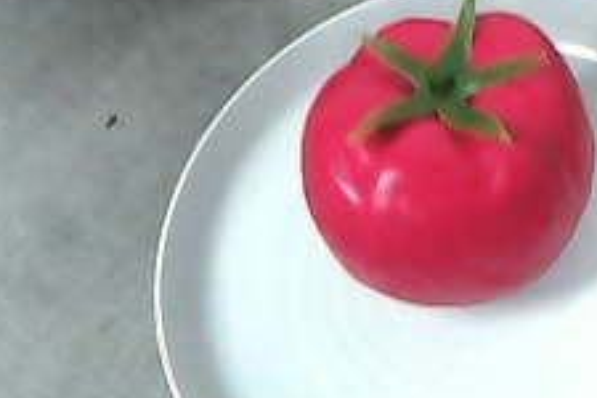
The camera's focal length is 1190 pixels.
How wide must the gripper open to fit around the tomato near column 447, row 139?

7.5 cm.

